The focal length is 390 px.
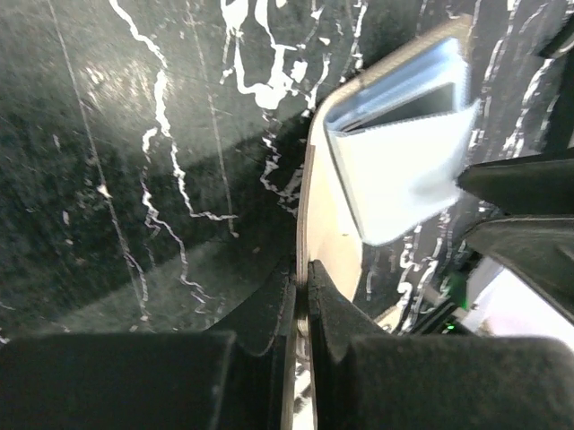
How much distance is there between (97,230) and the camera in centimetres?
12.2

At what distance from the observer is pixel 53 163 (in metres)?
0.105

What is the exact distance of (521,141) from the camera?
37.1 centimetres

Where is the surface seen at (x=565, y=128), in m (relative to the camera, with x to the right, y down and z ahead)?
(0.301, -0.094, 0.400)

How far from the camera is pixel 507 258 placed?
0.553 feet

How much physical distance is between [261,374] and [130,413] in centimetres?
1.9

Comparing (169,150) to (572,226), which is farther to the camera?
(572,226)

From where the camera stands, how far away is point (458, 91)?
0.164 meters

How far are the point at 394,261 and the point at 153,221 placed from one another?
21.0 centimetres

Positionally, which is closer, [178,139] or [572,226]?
[178,139]

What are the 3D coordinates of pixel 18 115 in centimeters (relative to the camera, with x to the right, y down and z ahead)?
(-6.3, -2.4, 9.4)

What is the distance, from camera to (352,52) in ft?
0.516

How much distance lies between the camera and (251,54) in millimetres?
127

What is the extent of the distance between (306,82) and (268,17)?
1.19 inches

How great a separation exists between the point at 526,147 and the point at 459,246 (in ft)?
0.411

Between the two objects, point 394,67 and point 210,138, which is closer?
point 210,138

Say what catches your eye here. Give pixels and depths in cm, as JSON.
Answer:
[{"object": "pale card", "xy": [401, 184], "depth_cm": 18.2}]

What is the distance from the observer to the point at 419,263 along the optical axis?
34.0 centimetres
